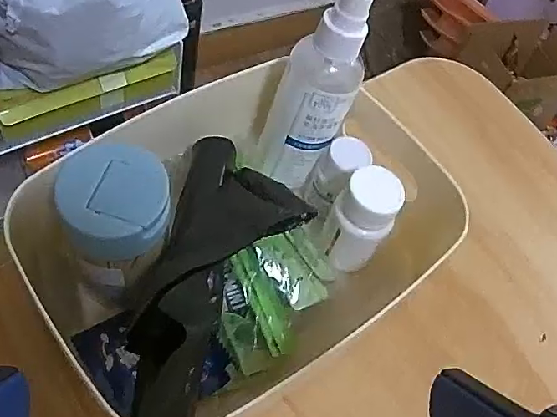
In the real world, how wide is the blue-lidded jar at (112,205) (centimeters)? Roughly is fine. 5 centimeters
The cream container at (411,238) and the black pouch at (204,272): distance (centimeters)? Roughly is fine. 14 centimeters
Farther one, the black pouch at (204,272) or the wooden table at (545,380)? the wooden table
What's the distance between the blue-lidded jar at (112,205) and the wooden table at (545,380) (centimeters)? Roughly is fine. 26 centimeters
